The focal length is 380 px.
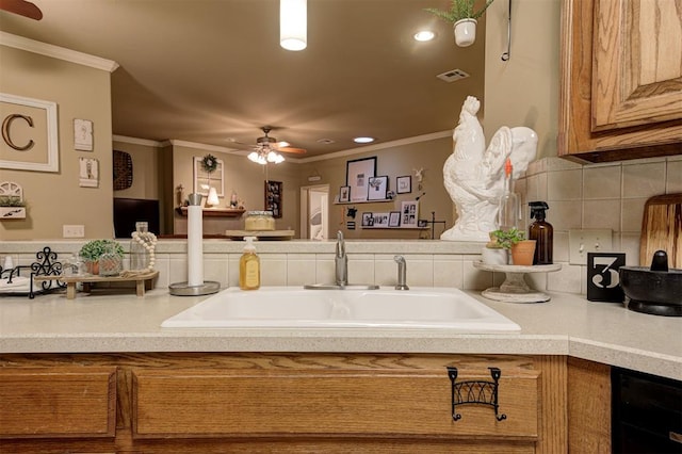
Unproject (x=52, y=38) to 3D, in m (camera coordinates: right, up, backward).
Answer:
(-2.12, 1.38, -2.77)

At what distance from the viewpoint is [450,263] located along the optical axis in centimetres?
137

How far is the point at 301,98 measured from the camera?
4.09 meters

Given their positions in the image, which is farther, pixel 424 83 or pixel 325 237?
pixel 325 237

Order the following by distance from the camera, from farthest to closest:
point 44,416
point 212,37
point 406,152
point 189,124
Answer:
point 406,152 > point 189,124 > point 212,37 > point 44,416

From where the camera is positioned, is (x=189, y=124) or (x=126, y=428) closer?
(x=126, y=428)

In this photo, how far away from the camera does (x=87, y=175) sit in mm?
3098

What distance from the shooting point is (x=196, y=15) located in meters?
2.49

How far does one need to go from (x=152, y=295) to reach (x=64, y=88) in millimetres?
2642

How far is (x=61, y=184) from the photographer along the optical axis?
296cm

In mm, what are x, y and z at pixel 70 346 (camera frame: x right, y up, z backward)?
(-592, -263, -825)

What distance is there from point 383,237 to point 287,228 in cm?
221

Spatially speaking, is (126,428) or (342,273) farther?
(342,273)

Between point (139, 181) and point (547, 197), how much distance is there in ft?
20.3

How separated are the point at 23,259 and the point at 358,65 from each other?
2.74 metres

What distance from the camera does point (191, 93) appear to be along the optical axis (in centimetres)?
392

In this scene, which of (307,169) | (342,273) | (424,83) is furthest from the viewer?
(307,169)

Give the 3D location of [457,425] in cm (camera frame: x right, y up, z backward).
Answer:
(24, -42, -79)

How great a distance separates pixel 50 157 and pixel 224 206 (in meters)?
3.77

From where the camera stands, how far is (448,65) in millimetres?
3238

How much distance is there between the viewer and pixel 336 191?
283 inches

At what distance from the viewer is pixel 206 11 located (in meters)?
2.45

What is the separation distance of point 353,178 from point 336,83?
3.28m
